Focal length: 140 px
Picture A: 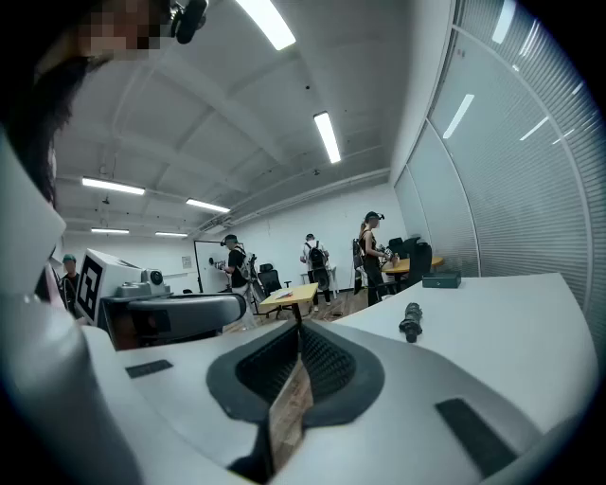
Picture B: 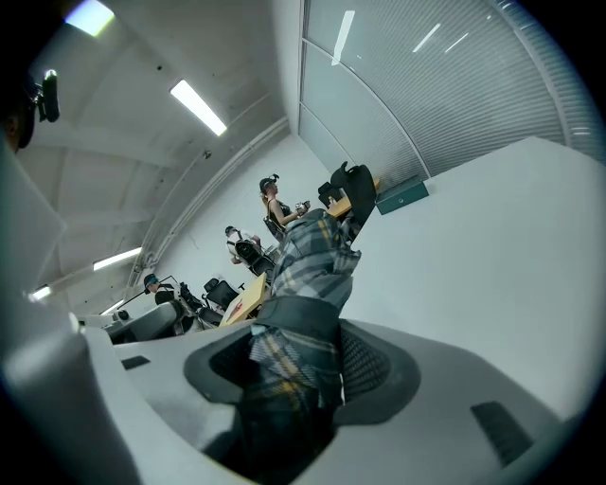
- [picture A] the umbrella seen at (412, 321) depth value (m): 0.40
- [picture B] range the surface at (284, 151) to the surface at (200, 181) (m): 2.06
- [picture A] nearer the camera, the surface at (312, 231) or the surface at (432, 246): surface at (432, 246)
